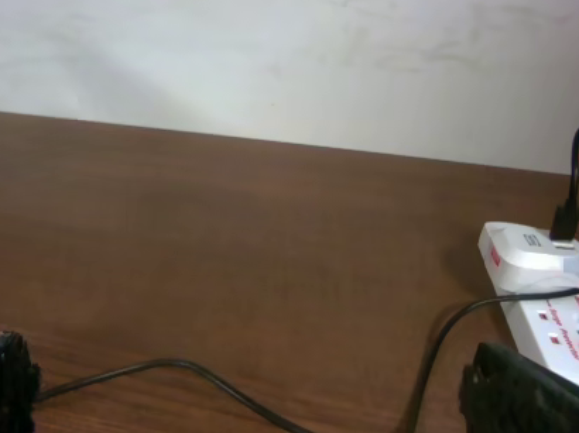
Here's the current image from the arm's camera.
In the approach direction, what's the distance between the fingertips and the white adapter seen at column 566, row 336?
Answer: About 0.163 m along the axis.
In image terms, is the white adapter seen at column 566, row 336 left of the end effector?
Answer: nope
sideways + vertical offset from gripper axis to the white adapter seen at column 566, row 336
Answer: You'd move 0.206 m right and 0.141 m down.
